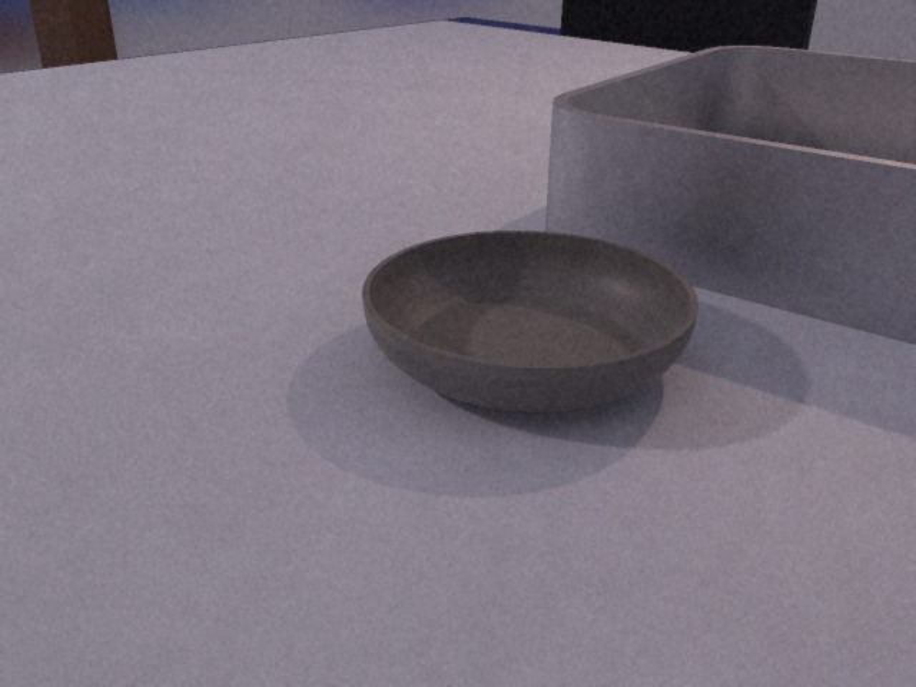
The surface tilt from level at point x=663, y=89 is 90°.
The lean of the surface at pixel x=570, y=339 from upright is 90°.
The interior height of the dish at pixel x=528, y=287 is 30mm.
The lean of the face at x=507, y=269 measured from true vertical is 35°.
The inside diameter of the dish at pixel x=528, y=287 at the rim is 141mm.
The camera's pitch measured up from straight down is 62°.
